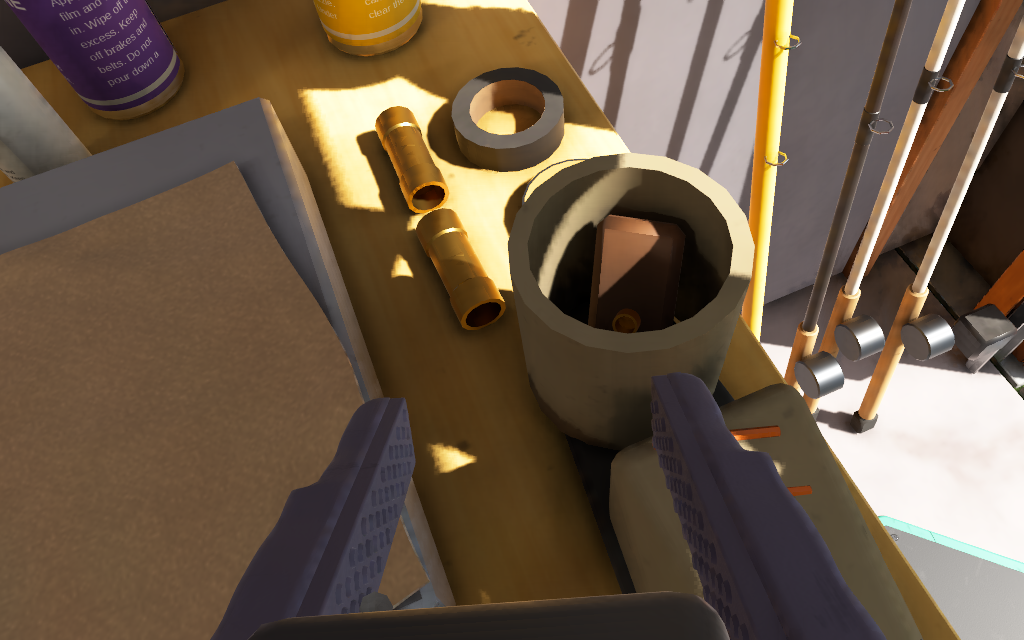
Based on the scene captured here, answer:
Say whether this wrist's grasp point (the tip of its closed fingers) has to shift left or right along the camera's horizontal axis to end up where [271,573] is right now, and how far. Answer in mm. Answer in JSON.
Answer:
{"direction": "left", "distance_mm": 39}

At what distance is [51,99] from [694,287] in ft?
1.450

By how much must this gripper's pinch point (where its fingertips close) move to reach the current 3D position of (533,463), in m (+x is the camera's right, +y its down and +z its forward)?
(0.006, 0.042, 0.168)

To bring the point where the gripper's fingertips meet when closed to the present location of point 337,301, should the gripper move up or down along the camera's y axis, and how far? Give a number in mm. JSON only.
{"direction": "up", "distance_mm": 30}

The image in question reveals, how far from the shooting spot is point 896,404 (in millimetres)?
1285

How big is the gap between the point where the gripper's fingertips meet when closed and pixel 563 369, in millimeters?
98

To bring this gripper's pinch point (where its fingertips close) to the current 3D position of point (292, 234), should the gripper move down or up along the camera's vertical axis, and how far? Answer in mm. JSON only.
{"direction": "up", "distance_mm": 60}

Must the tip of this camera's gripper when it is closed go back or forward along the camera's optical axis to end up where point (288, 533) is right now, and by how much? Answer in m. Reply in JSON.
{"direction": "back", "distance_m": 0.050}

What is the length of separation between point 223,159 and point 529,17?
0.233 m

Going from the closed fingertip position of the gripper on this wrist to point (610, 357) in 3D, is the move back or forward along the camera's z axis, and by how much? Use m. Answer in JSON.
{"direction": "forward", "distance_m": 0.074}

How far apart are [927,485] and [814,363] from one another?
0.417m

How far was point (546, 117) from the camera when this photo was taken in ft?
1.363

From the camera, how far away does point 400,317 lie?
381mm

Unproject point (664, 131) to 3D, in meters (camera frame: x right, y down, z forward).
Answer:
(0.177, -0.219, 0.866)

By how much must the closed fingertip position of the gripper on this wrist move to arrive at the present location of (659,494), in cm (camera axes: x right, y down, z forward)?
(4.3, 3.4, 7.3)

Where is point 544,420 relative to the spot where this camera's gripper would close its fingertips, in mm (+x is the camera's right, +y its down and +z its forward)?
(11, 24, 178)

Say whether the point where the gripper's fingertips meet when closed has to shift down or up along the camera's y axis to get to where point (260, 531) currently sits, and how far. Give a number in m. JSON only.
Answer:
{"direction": "down", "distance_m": 0.051}

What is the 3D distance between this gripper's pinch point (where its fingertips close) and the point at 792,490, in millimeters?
116

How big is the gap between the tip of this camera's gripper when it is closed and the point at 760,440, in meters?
0.111

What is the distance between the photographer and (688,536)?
0.413 ft
